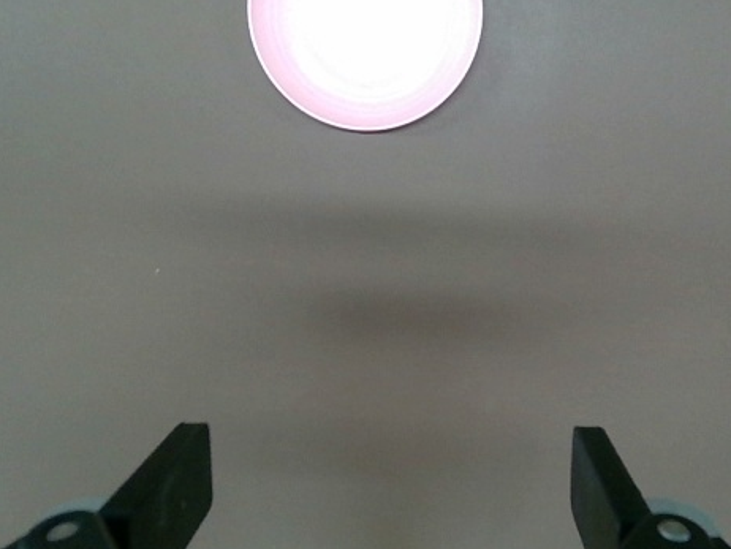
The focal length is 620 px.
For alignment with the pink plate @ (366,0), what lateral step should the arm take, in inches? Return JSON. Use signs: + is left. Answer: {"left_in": 1.8}
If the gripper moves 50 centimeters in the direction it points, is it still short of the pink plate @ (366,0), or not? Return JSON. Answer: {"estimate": false}
